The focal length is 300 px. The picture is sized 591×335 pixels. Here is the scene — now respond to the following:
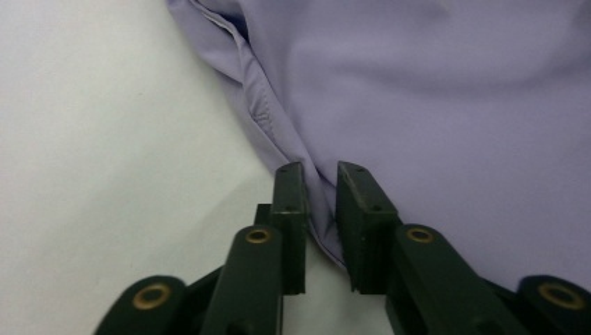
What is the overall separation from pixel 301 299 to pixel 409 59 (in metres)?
0.097

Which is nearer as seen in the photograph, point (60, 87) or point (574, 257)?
point (574, 257)

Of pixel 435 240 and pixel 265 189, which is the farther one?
pixel 265 189

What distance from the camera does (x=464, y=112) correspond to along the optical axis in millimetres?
112

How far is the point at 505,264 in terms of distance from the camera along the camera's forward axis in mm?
97

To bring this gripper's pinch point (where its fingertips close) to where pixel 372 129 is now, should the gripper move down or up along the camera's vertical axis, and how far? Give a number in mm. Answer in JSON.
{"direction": "up", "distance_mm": 21}

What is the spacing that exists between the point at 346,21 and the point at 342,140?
2.09 inches

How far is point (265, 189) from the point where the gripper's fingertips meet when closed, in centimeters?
2.2

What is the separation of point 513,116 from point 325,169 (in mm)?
76

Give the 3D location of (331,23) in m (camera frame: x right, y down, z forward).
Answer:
(0.014, -0.058, 0.121)

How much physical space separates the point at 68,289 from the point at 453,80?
0.514ft

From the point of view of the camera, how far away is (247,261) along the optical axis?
61mm

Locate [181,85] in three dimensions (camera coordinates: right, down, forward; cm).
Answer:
(-4.7, -3.5, 12.7)

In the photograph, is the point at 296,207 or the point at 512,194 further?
the point at 512,194

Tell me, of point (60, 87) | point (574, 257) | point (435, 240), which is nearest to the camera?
point (435, 240)

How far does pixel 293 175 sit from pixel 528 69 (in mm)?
108

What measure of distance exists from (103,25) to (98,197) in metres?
0.081

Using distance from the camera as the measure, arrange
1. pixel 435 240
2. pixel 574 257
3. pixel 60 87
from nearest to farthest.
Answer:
pixel 435 240 → pixel 574 257 → pixel 60 87

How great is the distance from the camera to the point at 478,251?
3.84 inches

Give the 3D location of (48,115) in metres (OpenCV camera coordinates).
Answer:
(-0.100, -0.021, 0.121)

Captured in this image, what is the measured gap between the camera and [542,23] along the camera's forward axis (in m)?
0.128

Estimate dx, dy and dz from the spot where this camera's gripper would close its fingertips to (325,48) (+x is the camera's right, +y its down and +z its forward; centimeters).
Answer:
(0.2, -5.3, 0.2)

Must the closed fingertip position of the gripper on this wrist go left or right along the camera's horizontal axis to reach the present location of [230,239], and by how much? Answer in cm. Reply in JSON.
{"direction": "left", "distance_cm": 3.2}

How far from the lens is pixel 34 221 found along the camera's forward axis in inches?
4.24

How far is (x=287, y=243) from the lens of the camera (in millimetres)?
73

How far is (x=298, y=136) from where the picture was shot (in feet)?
0.332

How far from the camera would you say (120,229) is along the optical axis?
0.107 m
